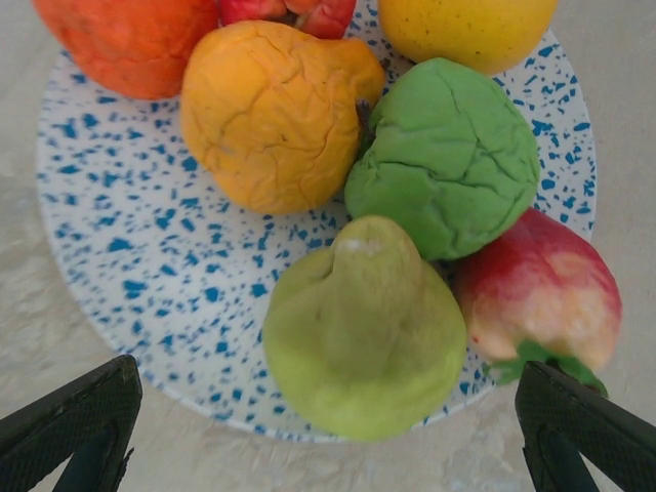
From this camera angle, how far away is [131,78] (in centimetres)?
15.3

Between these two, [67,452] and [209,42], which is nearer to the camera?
[67,452]

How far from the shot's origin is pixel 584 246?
153 mm

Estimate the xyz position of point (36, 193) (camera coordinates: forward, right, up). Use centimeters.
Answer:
(17.7, -12.8, 2.2)

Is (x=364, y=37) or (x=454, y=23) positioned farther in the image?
(x=364, y=37)

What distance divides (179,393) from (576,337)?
14.7 cm

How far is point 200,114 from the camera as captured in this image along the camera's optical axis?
5.14 inches

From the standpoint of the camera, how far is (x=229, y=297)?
0.572 ft

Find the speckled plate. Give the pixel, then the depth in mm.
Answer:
(133,256), 172 mm

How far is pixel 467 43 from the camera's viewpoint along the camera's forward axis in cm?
15.2

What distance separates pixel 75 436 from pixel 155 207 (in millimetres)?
119

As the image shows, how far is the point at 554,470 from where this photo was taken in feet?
0.272

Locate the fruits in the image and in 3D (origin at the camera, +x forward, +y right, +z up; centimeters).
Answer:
(277,113), at (12.5, -1.5, 4.0)

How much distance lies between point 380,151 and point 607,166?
153mm

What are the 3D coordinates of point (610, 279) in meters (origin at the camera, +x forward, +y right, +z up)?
(0.142, 0.101, -0.013)

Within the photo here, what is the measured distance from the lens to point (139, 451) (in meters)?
0.167

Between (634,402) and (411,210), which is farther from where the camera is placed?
(634,402)

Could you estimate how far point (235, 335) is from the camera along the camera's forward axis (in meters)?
0.172

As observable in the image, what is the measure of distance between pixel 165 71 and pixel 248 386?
0.129 m
